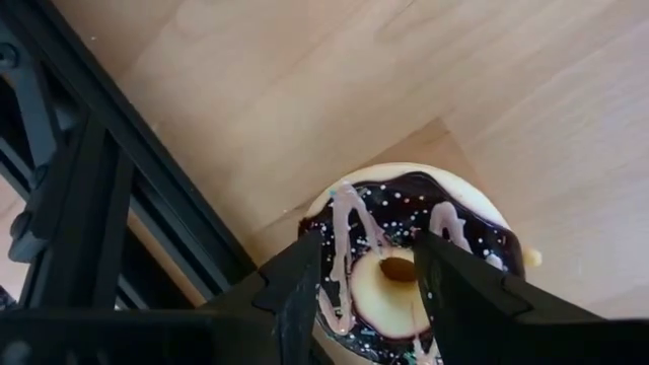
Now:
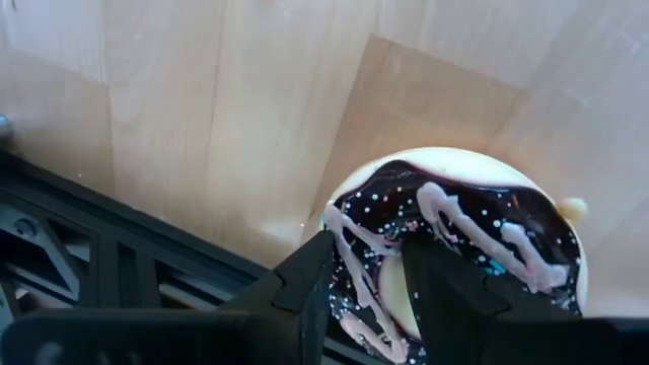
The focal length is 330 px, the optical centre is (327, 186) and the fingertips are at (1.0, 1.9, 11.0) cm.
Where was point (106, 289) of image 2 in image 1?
[82, 173]
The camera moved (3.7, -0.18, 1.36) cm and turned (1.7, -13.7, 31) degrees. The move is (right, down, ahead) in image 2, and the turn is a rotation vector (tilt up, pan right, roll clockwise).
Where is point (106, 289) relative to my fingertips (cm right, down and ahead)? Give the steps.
Same point in image 1: (82, 173)
Lens distortion: small
Corrected for the turn = (82, 173) rotated by (-1.7, 13.7, -31) degrees = (210, 277)
Shift in x = 210 − 106 = 104 px
Pixels from centre = 210 − 327 = -117 px
Depth = (focal length × move right − pixels from centre × move ahead) / shift = (330 × 3.7 − (-117) × 1.36) / 104 = (1221 − (-159.12)) / 104 = 1380.12 / 104 = 13.3 cm
Right of the camera = (x − centre x) × depth / focal length = (106 − 327) × 13.3 / 330 = -8.9 cm
Down from the camera = (y − centre y) × depth / focal length = (289 − 186) × 13.3 / 330 = 4.2 cm
From the fingertips = (right, down, depth) − fingertips = (-8.9, 4.2, 13.3) − (1.0, 1.9, 11.0) = (-9.9, 2.3, 2.3) cm
Is that point where the fingertips would close? no
